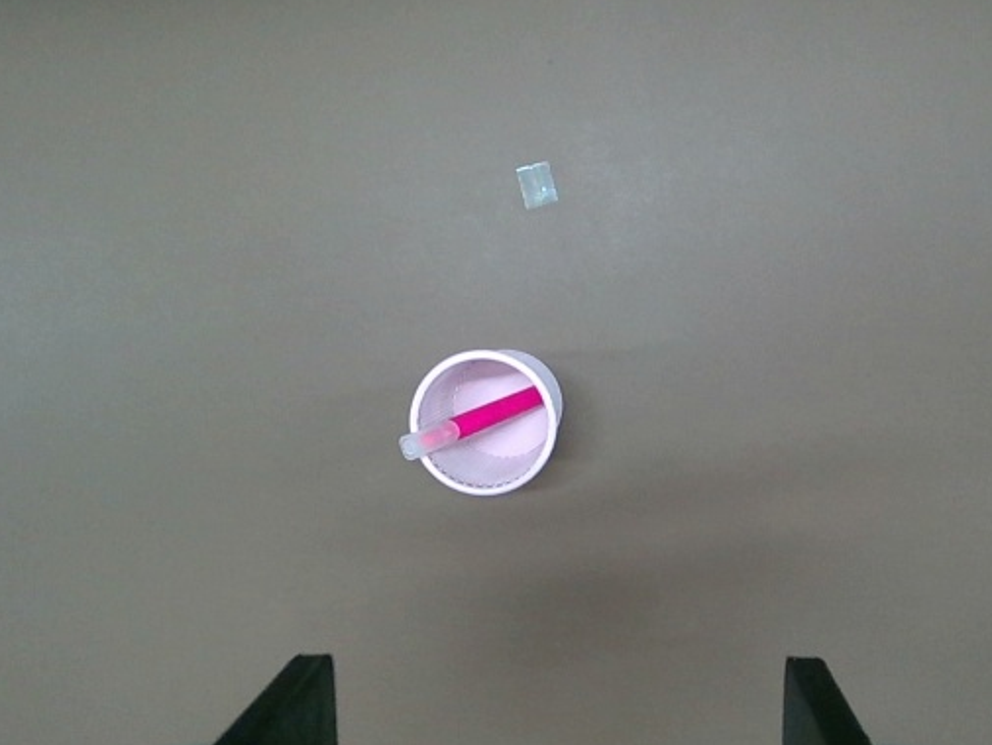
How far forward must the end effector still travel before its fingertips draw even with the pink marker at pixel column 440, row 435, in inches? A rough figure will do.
13 inches in the pointing direction.
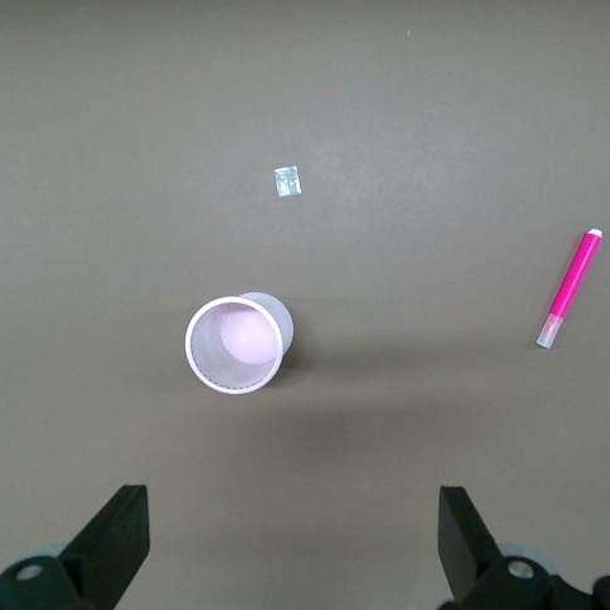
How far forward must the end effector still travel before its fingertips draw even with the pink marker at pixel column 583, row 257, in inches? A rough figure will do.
13 inches in the pointing direction.
